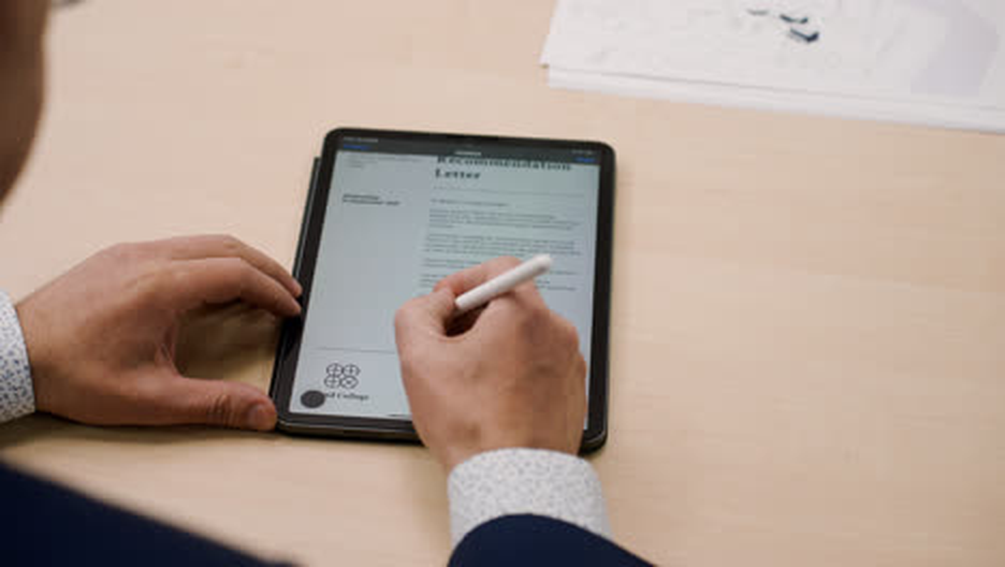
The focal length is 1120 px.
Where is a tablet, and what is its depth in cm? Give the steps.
Pixel: (426, 241)
Opposite edges: (275, 357), (610, 160)
Apparent span = sqrt((610 - 275)^2 + (357 - 160)^2) = 389 px
Real span: about 21.8 cm
Depth = focal length * real span / apparent span = 1120 * 21.8 / 389 = 62.8 cm
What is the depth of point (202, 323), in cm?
61.6
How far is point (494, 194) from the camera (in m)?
0.643
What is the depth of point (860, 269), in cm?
63.2
